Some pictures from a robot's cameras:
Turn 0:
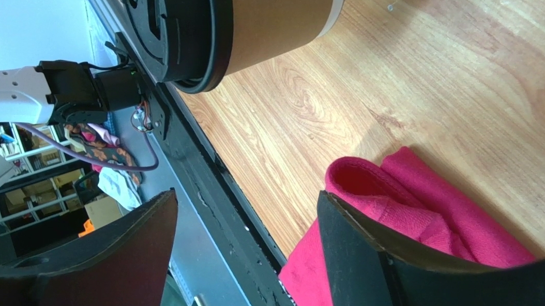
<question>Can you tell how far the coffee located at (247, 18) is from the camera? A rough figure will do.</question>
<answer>14 cm</answer>
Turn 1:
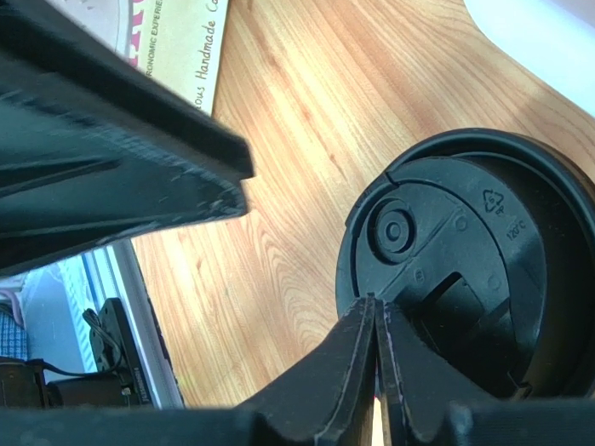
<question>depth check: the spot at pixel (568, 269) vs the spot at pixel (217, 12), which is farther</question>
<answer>the spot at pixel (217, 12)</answer>
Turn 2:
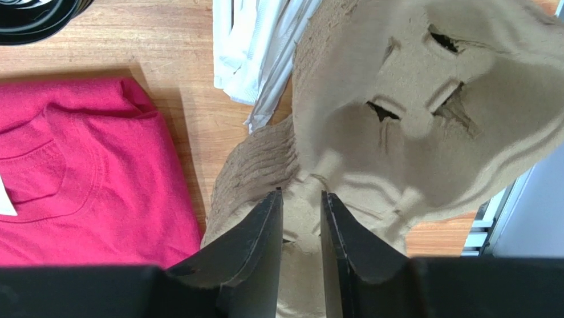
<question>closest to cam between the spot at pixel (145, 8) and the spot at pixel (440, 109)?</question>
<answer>the spot at pixel (440, 109)</answer>
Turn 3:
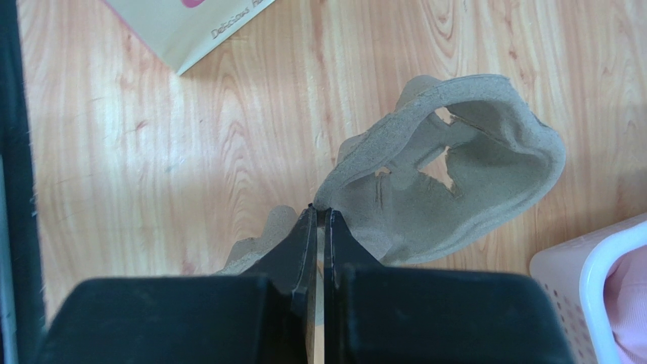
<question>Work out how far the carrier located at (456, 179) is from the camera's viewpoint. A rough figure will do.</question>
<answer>18 cm</answer>
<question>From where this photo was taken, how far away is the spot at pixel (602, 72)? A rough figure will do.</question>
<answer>32 cm</answer>
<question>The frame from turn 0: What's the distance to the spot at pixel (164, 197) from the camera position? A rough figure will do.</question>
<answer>13 cm</answer>
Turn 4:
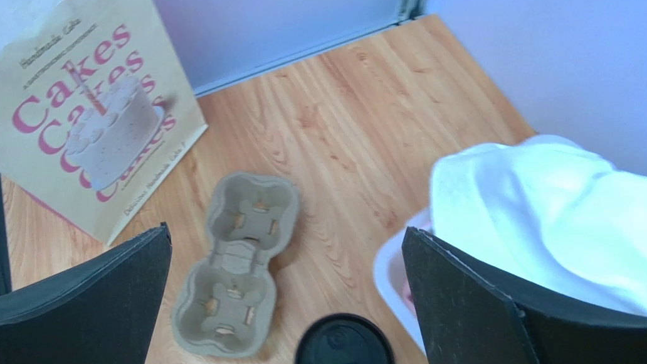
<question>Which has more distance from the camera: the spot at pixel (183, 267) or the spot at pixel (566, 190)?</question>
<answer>the spot at pixel (183, 267)</answer>
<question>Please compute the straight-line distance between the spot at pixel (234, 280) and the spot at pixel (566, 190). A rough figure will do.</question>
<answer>33 cm</answer>
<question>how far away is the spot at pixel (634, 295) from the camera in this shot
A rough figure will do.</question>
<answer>27 cm</answer>
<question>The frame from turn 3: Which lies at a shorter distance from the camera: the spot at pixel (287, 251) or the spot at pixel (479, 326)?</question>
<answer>the spot at pixel (479, 326)</answer>
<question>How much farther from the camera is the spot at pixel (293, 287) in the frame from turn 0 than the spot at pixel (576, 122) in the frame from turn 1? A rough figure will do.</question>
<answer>11 cm</answer>
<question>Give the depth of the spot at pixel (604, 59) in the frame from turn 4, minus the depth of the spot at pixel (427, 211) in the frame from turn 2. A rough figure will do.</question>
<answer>28 cm</answer>
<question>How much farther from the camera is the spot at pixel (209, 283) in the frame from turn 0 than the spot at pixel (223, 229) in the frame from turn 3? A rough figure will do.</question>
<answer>32 cm</answer>
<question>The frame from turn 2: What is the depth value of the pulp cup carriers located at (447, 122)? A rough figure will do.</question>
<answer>17 cm</answer>
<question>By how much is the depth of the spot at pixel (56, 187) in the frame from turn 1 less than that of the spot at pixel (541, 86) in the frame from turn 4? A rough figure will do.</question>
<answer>38 cm</answer>
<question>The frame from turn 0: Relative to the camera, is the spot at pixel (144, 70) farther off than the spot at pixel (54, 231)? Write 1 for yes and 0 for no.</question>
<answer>0</answer>
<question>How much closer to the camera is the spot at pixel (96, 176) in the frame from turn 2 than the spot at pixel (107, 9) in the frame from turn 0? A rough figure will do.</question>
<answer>30 cm</answer>
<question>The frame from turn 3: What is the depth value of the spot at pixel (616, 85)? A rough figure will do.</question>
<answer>32 cm</answer>
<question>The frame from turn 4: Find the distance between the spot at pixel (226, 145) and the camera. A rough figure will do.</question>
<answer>56 cm</answer>
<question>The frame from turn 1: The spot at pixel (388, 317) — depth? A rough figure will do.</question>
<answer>13 cm</answer>
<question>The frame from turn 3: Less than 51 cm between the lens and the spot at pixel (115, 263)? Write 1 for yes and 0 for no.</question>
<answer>1</answer>
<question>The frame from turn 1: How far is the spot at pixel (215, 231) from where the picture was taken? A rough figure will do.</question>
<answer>43 cm</answer>
